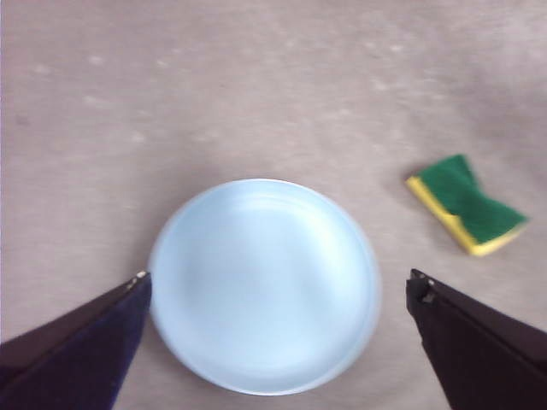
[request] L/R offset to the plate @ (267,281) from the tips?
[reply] 1.2 centimeters left
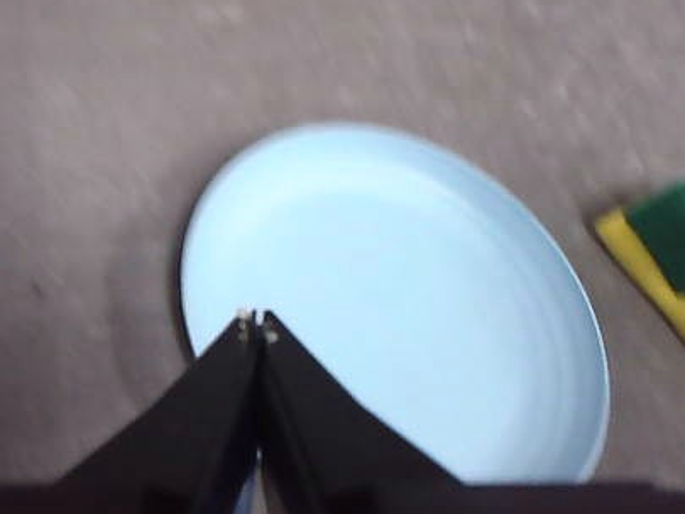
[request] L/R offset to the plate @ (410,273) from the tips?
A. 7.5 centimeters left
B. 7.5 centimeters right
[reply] B. 7.5 centimeters right
